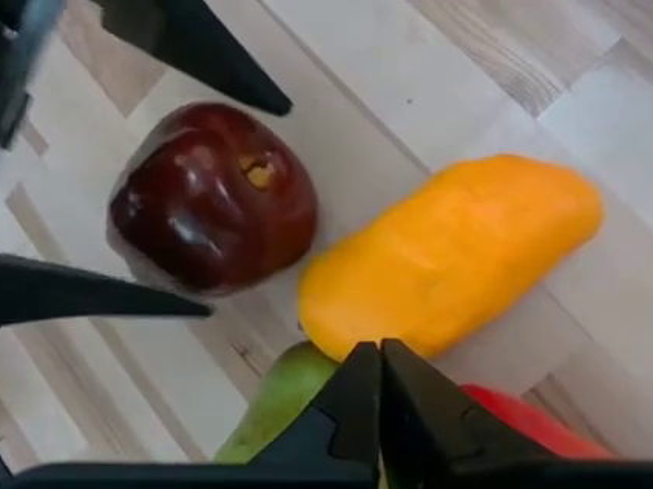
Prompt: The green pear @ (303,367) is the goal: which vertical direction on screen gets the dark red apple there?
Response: down

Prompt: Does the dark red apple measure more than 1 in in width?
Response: yes

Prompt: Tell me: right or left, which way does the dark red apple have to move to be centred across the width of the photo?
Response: right

